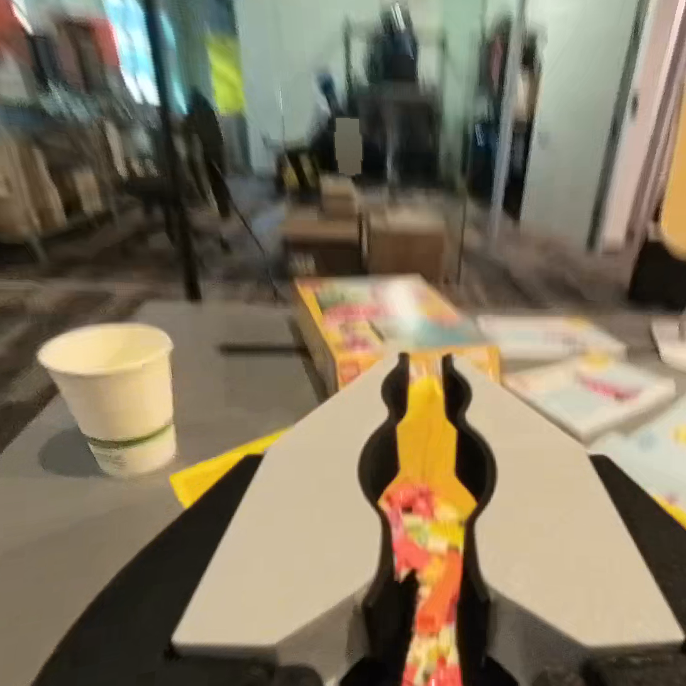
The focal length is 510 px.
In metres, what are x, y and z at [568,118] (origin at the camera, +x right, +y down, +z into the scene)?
(2.033, -1.919, 4.419)

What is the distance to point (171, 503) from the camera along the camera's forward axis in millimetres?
431

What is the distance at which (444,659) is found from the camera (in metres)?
0.274

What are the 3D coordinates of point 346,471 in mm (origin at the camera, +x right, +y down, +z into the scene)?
(2, 24, 90)

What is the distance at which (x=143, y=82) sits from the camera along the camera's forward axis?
561.8 centimetres

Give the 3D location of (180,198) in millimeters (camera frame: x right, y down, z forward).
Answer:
(-240, -219, 920)

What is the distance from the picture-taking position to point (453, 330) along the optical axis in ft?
1.974

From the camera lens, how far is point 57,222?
151.03 inches

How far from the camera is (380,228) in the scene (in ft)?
10.222

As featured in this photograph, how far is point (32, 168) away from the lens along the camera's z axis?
3.736m

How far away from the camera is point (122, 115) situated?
4.844m

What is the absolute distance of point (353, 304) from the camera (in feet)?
2.246
